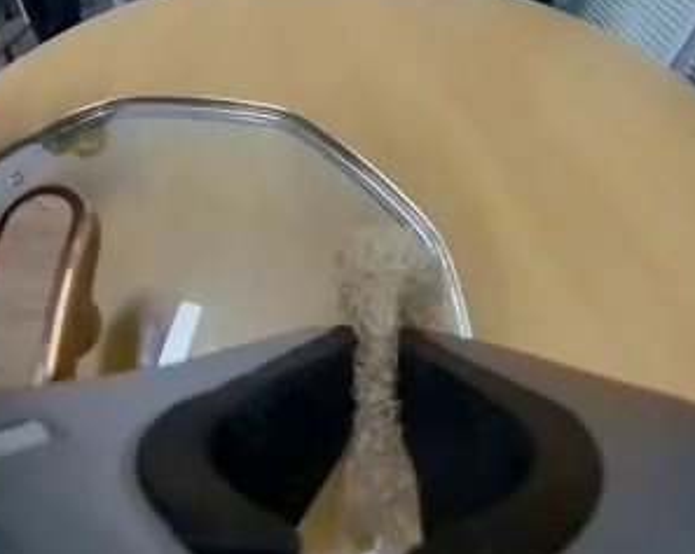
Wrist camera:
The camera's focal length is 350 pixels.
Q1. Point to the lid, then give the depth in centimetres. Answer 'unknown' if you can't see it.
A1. column 195, row 216, 19 centimeters

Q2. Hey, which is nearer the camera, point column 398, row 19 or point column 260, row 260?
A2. Point column 260, row 260.

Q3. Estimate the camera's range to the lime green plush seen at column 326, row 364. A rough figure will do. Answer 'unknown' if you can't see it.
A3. unknown

